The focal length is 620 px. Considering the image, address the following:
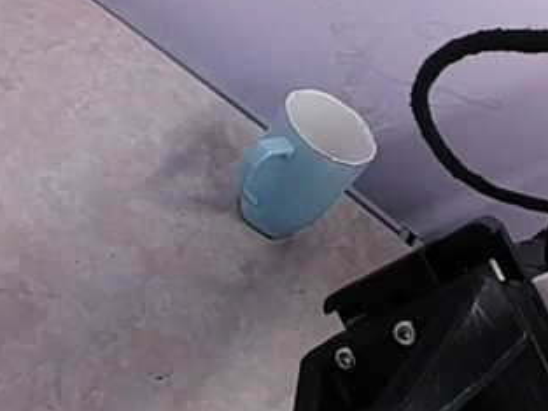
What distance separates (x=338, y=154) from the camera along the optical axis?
1.669ft

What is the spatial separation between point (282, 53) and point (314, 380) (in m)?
0.560

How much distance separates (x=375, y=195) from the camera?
71.1 cm

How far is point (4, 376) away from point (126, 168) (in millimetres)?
214

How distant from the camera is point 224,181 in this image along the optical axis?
0.553m

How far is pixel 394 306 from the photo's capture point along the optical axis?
17.7 cm

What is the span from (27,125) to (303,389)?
0.406 m

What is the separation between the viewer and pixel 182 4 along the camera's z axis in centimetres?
69.7

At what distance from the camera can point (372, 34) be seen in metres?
0.623

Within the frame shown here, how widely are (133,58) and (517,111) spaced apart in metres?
0.391

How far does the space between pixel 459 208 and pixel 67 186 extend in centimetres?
42.5

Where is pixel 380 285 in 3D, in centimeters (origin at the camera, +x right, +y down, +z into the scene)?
(3.2, 2.4, 18.1)

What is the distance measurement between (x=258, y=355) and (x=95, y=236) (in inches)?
5.87

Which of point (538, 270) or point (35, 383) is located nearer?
point (538, 270)

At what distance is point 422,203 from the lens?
0.693 meters

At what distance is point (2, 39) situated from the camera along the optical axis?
537mm

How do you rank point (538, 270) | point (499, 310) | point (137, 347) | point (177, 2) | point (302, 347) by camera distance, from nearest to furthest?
point (499, 310), point (538, 270), point (137, 347), point (302, 347), point (177, 2)

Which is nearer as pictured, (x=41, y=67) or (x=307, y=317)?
(x=307, y=317)

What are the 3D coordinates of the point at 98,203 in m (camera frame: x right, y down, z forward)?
(-0.135, -0.003, 0.467)

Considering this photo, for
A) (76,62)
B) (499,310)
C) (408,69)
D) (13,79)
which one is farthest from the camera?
(408,69)

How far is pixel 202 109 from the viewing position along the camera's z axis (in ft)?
1.984

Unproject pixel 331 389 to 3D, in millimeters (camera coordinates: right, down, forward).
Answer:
(15, 48, 157)

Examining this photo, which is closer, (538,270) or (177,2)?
(538,270)
